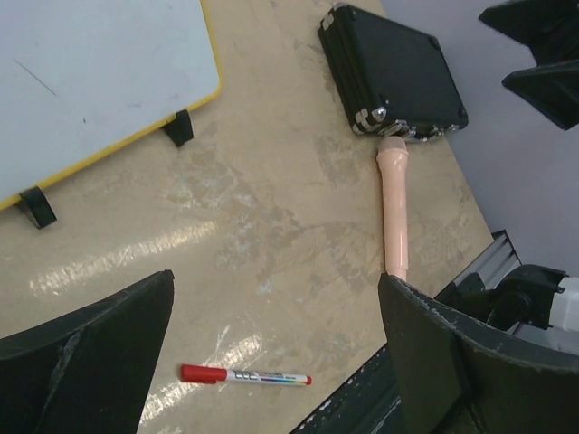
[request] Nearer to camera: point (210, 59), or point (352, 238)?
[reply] Point (210, 59)
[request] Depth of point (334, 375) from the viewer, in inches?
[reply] About 15.8 in
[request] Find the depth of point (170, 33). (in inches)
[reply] About 12.8 in
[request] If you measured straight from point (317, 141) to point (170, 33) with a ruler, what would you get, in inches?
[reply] About 9.5 in
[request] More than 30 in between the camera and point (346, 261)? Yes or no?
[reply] No
